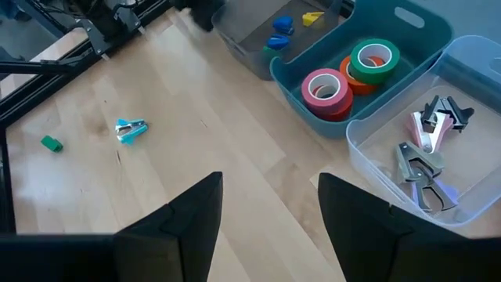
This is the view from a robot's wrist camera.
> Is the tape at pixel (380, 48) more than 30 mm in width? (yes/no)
yes
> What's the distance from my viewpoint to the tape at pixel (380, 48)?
35.3 cm
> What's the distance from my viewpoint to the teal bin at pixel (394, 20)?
36.3 cm
